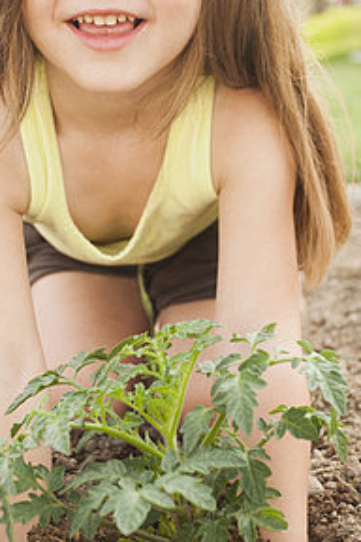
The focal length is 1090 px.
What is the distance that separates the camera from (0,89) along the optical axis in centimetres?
207

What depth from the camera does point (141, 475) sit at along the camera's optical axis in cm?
132

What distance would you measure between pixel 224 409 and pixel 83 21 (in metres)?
0.79

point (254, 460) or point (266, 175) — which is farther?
point (266, 175)

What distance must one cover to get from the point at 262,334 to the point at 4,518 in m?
0.39

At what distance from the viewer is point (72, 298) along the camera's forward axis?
2702mm

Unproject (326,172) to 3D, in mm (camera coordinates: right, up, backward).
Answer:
(290, 197, -2172)

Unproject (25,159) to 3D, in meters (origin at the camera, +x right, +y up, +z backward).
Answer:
(-0.30, 0.22, -2.09)

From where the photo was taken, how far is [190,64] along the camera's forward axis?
6.78 ft

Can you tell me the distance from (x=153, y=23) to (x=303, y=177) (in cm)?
42

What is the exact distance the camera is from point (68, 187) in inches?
86.3

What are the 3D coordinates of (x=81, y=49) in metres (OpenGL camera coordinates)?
(-0.17, 0.38, -1.85)

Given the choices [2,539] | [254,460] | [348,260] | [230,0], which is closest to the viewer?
[254,460]

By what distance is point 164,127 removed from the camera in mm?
2136

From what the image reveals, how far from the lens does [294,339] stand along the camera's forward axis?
188cm

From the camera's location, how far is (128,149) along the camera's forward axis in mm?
2185

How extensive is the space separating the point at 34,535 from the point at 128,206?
928mm

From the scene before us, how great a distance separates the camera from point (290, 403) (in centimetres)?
175

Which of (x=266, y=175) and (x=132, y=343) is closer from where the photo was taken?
(x=132, y=343)

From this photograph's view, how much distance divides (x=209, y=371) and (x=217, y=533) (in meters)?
0.20

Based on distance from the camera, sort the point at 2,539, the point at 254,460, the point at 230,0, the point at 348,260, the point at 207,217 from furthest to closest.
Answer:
the point at 348,260 > the point at 207,217 > the point at 230,0 > the point at 2,539 > the point at 254,460

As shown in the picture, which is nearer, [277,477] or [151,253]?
[277,477]

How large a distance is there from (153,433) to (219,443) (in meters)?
0.84
